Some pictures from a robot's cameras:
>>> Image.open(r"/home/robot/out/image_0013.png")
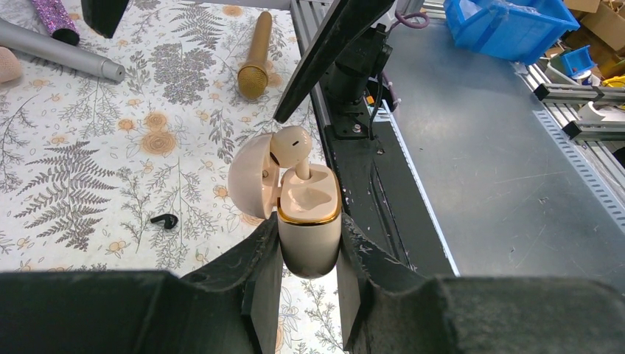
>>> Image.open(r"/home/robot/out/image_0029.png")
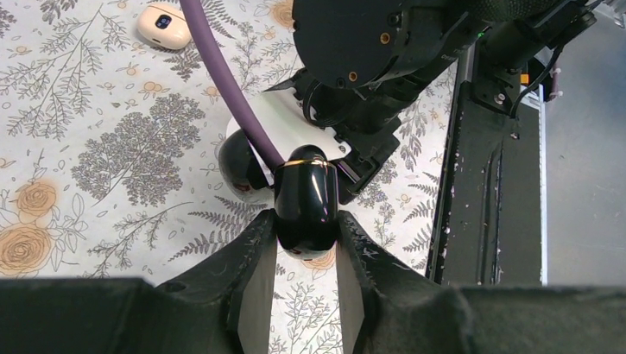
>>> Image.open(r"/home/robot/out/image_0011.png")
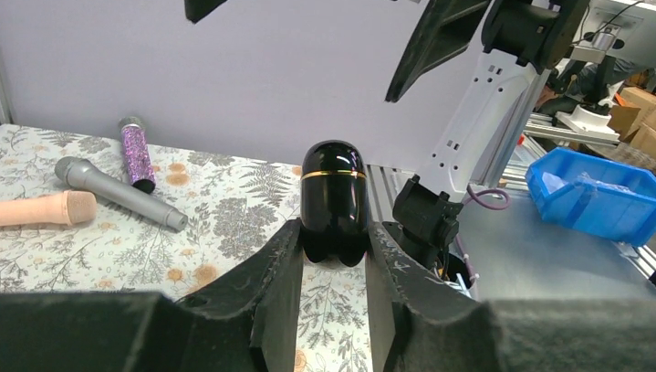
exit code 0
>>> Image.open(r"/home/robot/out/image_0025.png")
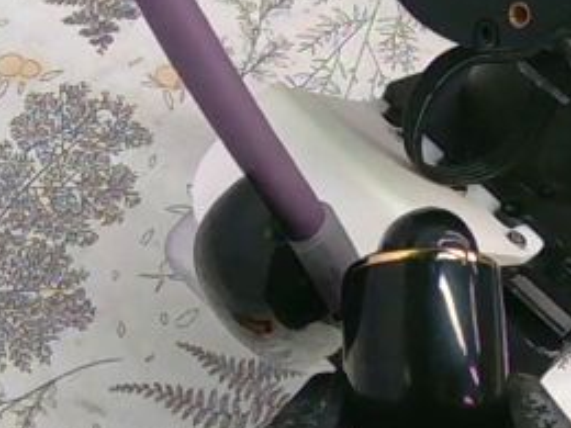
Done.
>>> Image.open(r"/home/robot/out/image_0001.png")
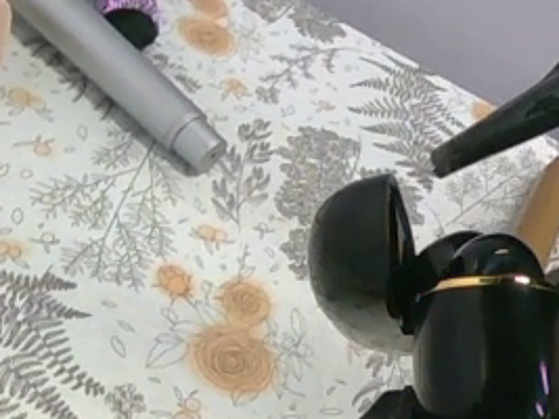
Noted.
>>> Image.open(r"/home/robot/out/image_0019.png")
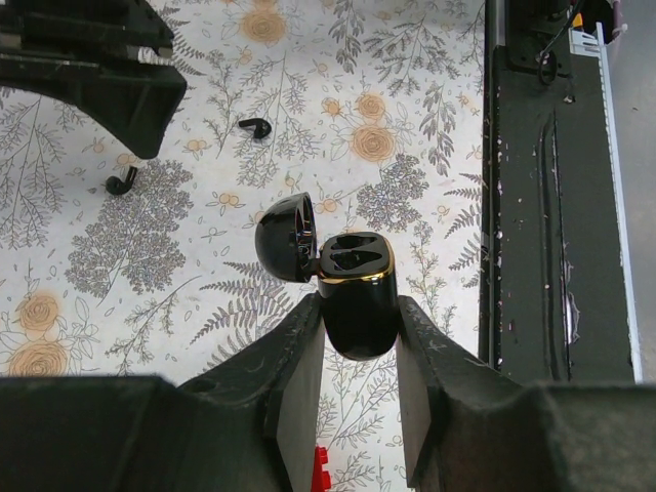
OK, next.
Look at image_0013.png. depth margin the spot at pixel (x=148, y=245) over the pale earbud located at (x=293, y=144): 23.7 centimetres
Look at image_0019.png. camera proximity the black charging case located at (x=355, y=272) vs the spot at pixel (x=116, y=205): The black charging case located at (x=355, y=272)
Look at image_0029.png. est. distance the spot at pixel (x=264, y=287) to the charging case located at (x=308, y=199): 3.0 centimetres
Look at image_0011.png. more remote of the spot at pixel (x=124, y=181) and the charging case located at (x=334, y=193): The spot at pixel (x=124, y=181)
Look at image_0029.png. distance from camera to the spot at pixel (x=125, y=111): 34.8 centimetres
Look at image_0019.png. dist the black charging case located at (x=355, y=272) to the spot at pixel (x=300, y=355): 3.3 centimetres
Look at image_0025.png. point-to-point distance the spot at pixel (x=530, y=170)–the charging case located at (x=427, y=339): 13.1 centimetres
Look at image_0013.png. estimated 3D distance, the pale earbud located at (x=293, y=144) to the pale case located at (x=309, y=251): 4.2 centimetres
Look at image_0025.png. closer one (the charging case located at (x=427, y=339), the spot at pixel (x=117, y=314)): The charging case located at (x=427, y=339)
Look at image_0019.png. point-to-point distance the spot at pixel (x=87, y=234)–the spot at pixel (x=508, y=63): 43.7 centimetres
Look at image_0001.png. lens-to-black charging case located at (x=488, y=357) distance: 11.6 centimetres
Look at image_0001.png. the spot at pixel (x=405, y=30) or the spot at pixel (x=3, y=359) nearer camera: The spot at pixel (x=3, y=359)
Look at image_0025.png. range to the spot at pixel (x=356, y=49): 42.6 centimetres
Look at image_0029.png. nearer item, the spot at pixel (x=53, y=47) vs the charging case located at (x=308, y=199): The charging case located at (x=308, y=199)
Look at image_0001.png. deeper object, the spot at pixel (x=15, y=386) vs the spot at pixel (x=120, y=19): The spot at pixel (x=120, y=19)
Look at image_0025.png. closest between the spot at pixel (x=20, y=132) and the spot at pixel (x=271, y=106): The spot at pixel (x=271, y=106)
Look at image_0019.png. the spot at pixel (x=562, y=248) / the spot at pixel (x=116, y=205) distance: 39.5 centimetres
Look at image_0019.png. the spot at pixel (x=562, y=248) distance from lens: 38.8 centimetres
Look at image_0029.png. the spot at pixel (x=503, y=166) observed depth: 45.7 centimetres
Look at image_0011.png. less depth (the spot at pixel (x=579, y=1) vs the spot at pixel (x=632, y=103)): The spot at pixel (x=579, y=1)
